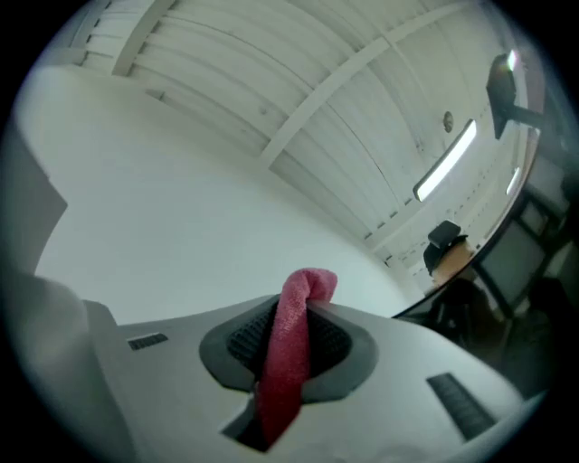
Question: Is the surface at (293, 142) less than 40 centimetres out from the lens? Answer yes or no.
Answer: No.

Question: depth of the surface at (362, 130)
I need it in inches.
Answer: 36.7 inches, roughly.

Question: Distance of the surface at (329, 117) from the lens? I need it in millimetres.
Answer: Roughly 867 millimetres from the viewpoint.

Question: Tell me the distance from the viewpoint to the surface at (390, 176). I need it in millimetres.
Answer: Maybe 1203 millimetres.

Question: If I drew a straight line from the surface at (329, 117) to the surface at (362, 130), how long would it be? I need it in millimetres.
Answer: Somewhere around 311 millimetres.

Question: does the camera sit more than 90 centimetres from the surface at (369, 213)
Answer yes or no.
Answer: Yes.

